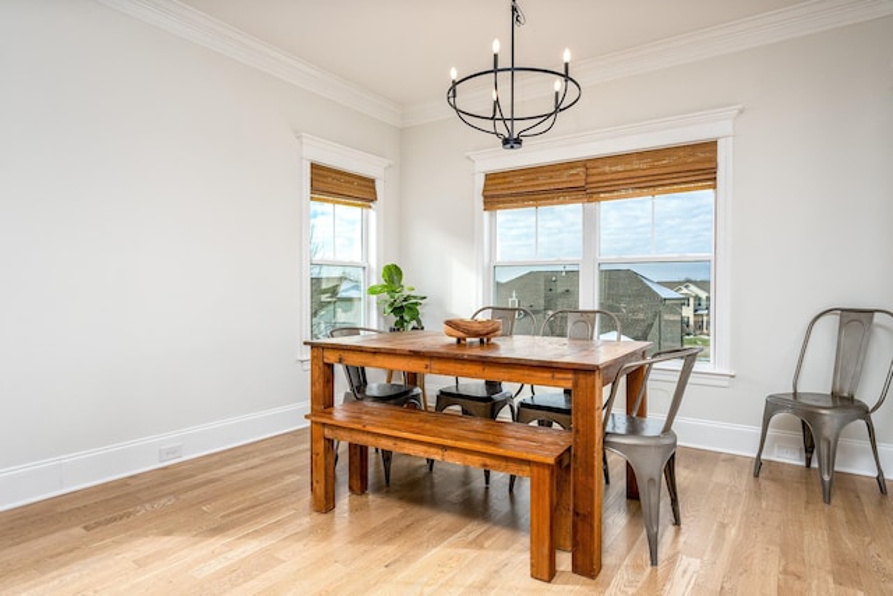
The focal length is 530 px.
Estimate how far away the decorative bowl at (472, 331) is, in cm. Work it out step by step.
Endpoints: (443, 329), (501, 329)
True size: about 30.2 cm
Size in the image = 501 - 443 = 58 px
Distance = focal length * true size / size in the image = 530 * 30.2 / 58 = 276.0 cm
